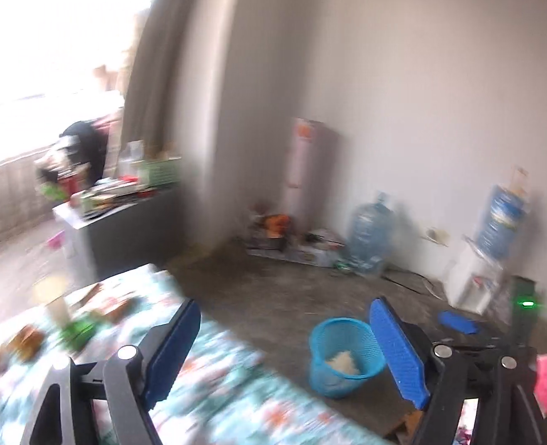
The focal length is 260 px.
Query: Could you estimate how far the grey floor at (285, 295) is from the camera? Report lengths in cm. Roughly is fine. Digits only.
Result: 123
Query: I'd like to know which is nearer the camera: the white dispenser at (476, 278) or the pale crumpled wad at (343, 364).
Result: pale crumpled wad
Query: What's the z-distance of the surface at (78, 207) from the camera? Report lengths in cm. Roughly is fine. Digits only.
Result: 84
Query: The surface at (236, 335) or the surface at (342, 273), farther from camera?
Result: surface at (342, 273)
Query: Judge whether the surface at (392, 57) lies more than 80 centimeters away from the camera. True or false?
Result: true
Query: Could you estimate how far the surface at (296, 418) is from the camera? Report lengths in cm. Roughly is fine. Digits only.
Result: 26
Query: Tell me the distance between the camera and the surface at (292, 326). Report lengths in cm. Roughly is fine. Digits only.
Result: 104
